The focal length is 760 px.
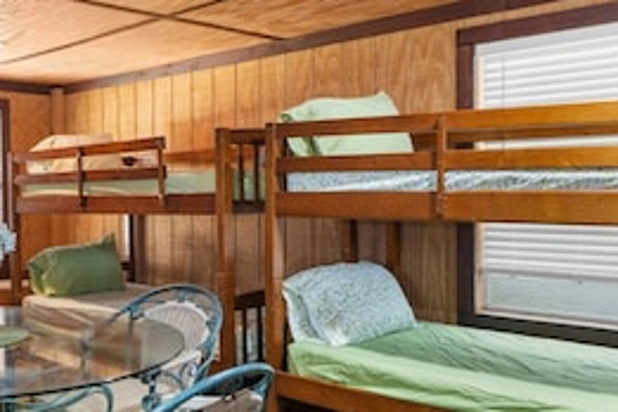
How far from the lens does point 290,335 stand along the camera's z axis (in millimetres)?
3647

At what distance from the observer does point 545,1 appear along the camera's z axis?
12.7 feet

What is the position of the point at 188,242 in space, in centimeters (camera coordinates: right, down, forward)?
(-87, 26, 532)

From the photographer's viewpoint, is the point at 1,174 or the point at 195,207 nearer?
the point at 195,207

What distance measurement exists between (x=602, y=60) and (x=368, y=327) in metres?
1.61

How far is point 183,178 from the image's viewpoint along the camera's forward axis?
13.2ft

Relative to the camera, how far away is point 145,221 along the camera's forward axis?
554 centimetres

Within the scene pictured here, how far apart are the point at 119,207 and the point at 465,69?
1.95 metres

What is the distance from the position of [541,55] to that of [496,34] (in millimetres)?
233

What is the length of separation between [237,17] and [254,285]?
1.79 metres

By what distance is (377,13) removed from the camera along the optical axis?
4.26 metres

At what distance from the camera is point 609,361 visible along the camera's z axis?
3.49 metres

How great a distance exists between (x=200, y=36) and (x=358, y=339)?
2.08 meters

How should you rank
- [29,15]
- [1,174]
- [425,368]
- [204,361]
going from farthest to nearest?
[1,174]
[29,15]
[425,368]
[204,361]

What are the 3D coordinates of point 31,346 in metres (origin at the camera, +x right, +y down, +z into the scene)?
(-0.94, 0.48, 2.44)

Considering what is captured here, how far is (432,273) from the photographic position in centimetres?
431

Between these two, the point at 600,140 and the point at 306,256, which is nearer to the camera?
the point at 600,140

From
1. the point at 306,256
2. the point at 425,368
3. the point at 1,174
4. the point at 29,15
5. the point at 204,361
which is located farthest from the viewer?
the point at 1,174

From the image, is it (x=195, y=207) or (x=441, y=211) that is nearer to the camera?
(x=441, y=211)

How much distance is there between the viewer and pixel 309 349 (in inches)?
138

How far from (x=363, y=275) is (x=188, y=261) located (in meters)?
1.77

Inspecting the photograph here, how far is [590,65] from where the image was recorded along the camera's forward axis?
12.6ft

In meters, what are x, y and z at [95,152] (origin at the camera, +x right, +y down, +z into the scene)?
(-1.22, -0.31, 4.17)
